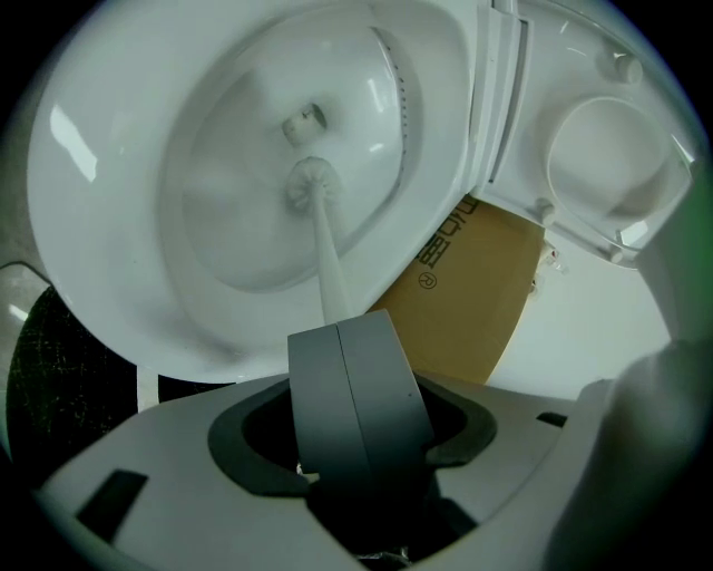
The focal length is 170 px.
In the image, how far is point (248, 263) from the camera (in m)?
0.224

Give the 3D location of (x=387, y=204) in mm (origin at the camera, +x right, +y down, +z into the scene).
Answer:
(60, -164, 308)

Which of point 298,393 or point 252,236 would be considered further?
point 252,236

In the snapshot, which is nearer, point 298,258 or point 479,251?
point 298,258

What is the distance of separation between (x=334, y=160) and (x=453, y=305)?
36.9 cm

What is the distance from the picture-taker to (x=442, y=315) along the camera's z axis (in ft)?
0.941

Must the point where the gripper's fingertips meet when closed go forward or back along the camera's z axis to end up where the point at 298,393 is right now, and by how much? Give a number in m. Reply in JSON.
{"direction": "back", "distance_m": 0.033}

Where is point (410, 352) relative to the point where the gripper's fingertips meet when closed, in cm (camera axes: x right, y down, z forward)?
(8.7, 6.1, 16.8)

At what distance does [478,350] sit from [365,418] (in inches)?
11.29

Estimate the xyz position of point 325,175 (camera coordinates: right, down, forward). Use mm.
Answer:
(-46, -166, 219)

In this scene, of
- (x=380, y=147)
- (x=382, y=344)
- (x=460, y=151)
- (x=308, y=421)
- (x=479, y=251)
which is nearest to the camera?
(x=308, y=421)

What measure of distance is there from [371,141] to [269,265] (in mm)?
303

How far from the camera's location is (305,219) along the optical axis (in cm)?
27.3

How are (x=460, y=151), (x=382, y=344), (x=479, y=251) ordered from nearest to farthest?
1. (x=382, y=344)
2. (x=460, y=151)
3. (x=479, y=251)

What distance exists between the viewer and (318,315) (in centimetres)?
21.0

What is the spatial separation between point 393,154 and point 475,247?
25.9cm

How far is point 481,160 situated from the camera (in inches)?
8.83

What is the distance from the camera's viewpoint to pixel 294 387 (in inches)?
3.13

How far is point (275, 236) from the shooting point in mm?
250

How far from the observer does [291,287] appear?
22.4cm

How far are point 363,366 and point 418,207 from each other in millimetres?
289

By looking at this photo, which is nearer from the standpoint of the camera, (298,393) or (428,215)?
(298,393)

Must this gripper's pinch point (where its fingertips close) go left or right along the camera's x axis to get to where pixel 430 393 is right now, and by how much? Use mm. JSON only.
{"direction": "right", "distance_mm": 29}

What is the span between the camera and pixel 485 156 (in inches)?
8.55

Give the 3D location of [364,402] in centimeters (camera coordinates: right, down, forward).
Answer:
(0.4, 5.5, 7.2)

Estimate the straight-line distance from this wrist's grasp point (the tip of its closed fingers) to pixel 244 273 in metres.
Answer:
0.217

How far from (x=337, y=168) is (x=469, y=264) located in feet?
1.090
